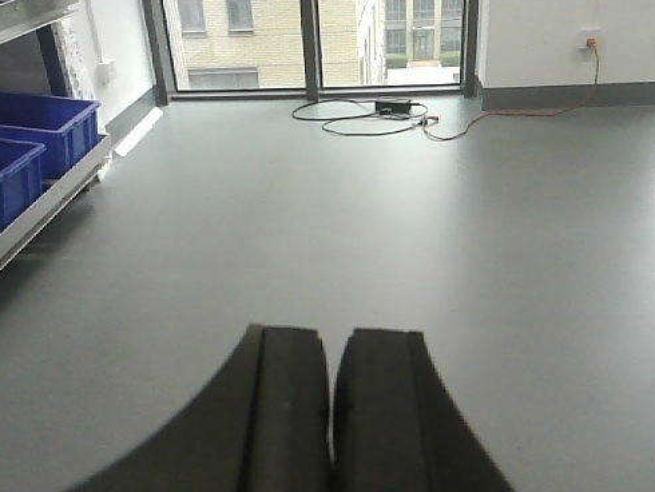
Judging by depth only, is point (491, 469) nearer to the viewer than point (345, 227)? yes
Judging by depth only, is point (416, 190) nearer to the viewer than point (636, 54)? yes
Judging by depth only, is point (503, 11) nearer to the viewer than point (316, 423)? no
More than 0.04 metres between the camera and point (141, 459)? yes
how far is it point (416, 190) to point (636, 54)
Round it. about 1.5 metres
